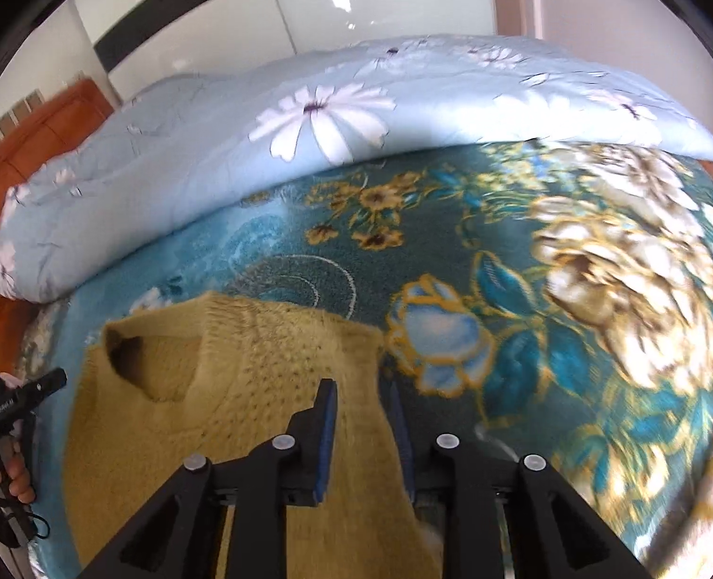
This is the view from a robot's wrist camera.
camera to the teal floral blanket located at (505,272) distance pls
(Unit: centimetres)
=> 18.8
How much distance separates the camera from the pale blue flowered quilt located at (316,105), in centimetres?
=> 32.3
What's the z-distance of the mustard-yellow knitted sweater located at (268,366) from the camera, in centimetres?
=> 16.4
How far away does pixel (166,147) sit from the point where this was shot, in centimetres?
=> 47.5
